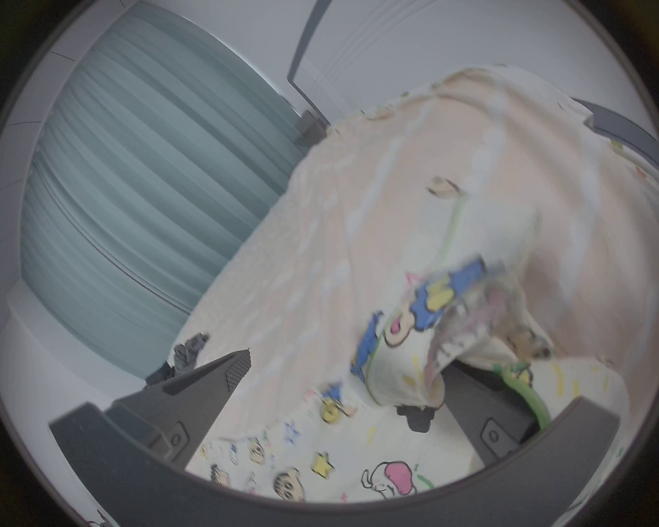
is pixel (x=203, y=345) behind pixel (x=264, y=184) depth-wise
nope
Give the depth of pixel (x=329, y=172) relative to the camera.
24.0cm
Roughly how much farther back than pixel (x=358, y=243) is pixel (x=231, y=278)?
54.7cm
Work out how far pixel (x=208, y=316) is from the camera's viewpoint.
64.7cm
